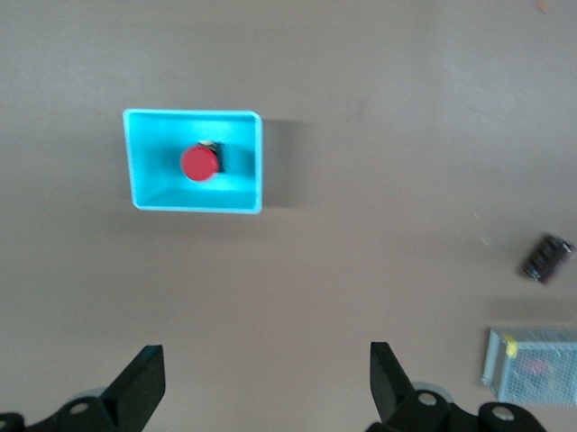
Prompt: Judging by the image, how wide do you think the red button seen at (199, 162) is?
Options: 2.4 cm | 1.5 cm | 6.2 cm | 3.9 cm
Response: 3.9 cm

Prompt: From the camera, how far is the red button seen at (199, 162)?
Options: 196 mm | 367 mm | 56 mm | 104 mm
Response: 367 mm

